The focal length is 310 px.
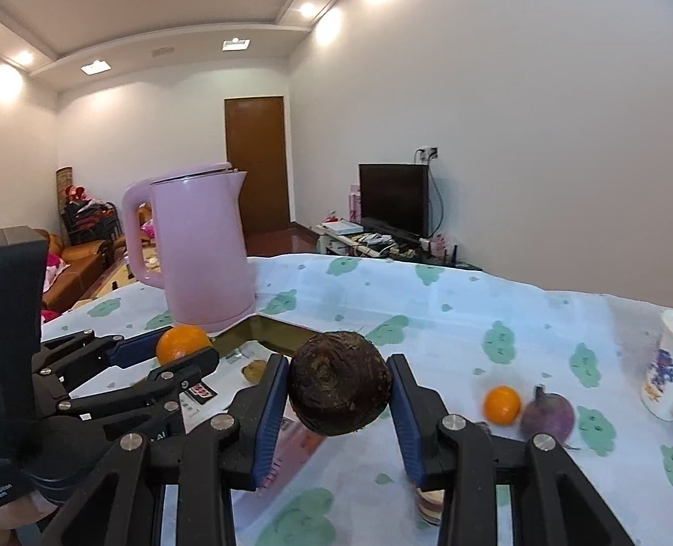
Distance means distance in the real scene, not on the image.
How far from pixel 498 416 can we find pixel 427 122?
1.878 m

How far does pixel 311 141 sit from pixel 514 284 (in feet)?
11.527

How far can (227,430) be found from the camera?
71mm

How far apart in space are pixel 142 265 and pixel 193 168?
0.183m

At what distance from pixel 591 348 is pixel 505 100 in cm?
137.6

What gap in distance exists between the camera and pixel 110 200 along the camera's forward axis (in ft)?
11.110

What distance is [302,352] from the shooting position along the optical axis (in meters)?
0.114

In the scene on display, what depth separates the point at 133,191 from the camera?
1.217 ft

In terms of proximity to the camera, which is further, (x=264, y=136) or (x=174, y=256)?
(x=264, y=136)

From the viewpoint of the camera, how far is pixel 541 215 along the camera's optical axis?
1.159m

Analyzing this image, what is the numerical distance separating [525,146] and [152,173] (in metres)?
4.207

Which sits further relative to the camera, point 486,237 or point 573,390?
point 486,237

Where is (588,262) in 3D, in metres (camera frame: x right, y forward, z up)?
(1.030, 0.970, 0.054)

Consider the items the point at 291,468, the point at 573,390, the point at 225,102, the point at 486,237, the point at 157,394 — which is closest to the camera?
the point at 157,394

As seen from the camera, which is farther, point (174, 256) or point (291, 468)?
point (174, 256)

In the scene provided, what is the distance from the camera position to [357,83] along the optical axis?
2333mm

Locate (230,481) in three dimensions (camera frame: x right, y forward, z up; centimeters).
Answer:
(-2.7, 6.2, -5.2)

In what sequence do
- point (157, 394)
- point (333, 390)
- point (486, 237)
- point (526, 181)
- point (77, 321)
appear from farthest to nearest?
point (486, 237)
point (526, 181)
point (77, 321)
point (157, 394)
point (333, 390)

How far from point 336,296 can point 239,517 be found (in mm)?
334

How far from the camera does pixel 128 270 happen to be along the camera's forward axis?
169.9 centimetres

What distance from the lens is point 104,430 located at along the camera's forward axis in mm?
91

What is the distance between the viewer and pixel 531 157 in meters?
1.139

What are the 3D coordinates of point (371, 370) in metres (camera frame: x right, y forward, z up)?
(0.012, 0.104, -0.034)
